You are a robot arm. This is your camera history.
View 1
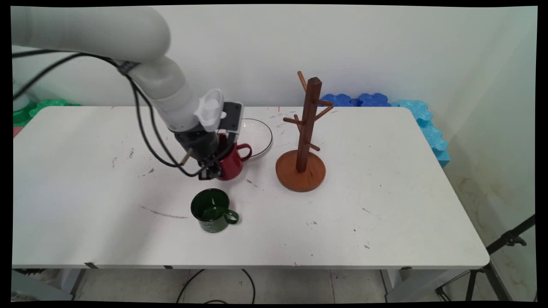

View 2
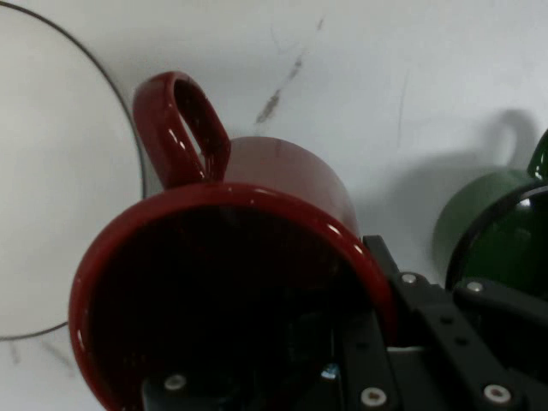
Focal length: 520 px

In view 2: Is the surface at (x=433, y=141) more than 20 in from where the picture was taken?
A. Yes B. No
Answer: B
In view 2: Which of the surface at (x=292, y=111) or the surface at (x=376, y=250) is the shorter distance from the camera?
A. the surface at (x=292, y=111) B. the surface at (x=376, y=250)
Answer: B
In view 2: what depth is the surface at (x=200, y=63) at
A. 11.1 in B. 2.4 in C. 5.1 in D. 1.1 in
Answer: A
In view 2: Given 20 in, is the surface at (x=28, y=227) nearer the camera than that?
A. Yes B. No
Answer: A
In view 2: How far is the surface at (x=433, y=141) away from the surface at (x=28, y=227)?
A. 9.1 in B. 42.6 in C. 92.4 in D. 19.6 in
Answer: A
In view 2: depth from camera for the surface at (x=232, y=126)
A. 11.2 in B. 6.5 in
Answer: A
